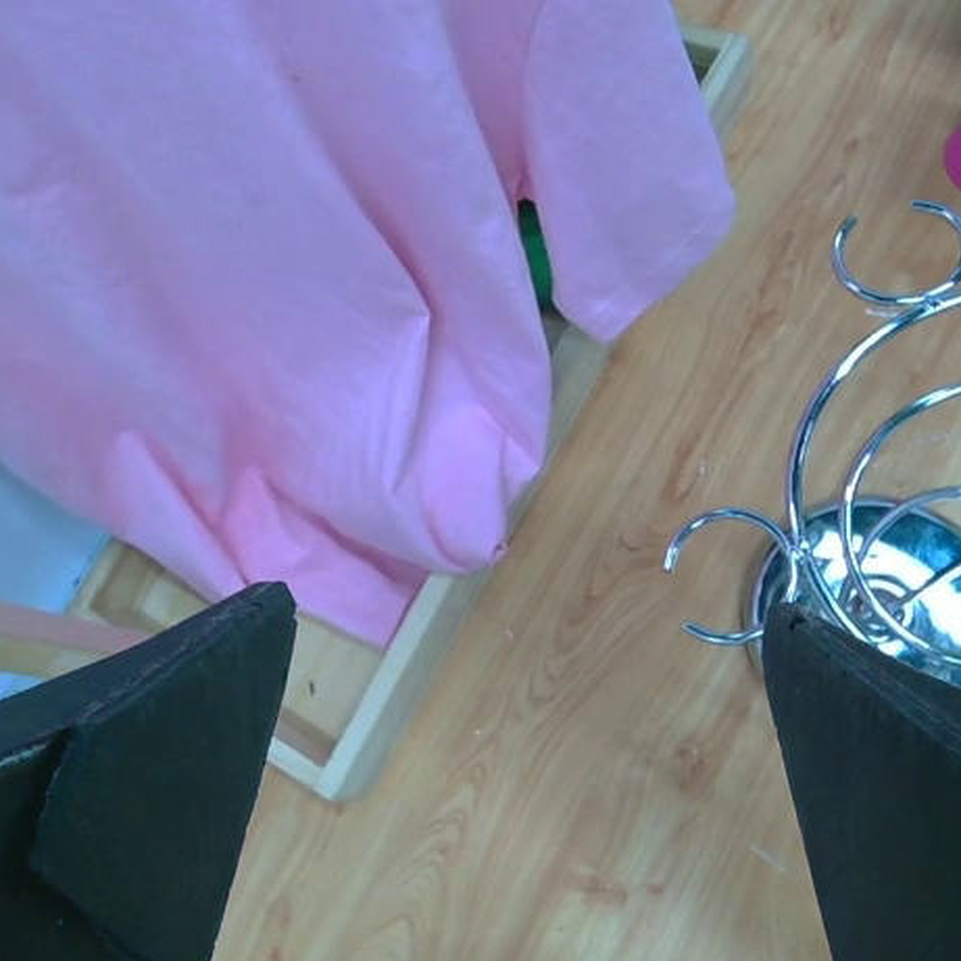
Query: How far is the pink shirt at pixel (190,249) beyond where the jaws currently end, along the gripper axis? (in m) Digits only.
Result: 0.249
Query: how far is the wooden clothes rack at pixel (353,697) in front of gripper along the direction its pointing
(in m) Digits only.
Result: 0.165
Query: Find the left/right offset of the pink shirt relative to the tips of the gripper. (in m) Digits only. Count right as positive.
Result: -0.161
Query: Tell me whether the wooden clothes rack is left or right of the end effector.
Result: left
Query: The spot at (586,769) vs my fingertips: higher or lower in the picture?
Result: lower
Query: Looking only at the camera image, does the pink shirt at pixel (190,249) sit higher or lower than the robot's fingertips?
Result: higher
